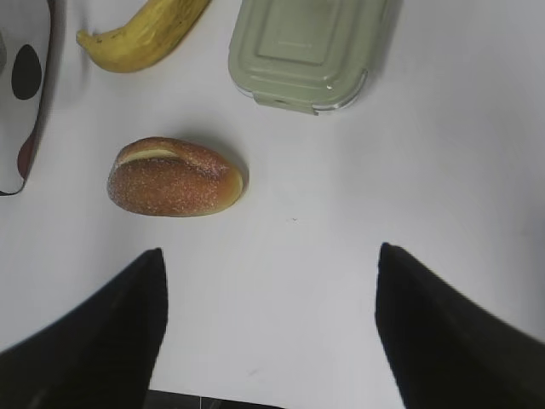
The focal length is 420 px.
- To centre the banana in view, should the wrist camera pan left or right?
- Left
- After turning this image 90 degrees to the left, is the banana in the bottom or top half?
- Bottom
